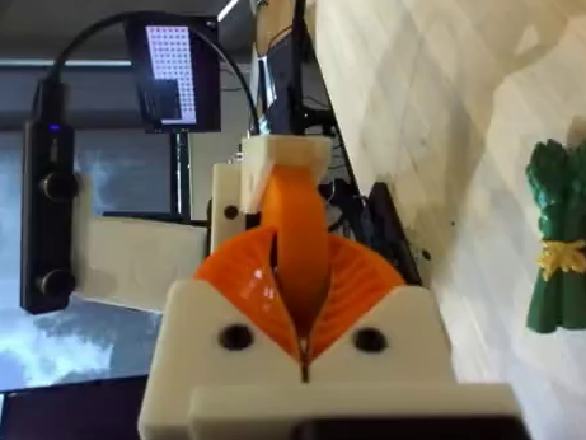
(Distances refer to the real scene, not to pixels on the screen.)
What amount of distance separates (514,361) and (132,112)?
2524 millimetres

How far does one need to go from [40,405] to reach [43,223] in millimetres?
1579

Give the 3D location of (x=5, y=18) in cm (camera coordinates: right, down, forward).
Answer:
(-148.1, -104.0, 237.5)

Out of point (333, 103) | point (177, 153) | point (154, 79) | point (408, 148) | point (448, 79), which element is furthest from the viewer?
point (177, 153)

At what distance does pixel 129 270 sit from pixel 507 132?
0.25 m

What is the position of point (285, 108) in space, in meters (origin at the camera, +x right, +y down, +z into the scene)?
(-0.013, -0.189, 0.787)

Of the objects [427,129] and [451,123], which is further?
[427,129]

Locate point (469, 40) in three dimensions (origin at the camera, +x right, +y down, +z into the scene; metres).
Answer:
(0.122, -0.125, 0.320)

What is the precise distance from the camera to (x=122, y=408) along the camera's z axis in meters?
1.62

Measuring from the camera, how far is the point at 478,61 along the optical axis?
0.31 metres

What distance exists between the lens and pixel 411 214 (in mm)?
425

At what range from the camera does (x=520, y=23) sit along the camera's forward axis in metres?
0.27

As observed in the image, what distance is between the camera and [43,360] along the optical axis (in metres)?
1.90

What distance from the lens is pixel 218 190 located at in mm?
257

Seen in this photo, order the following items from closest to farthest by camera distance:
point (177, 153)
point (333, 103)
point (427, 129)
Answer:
point (427, 129), point (333, 103), point (177, 153)

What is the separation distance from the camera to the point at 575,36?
0.23 meters

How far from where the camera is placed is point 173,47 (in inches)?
62.66

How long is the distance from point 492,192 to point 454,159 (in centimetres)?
5.1

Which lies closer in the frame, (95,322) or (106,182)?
(95,322)

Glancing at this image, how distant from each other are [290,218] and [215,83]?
164.3cm

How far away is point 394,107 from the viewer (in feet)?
1.45

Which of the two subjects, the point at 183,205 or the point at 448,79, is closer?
the point at 448,79

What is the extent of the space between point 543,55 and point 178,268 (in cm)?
24.2
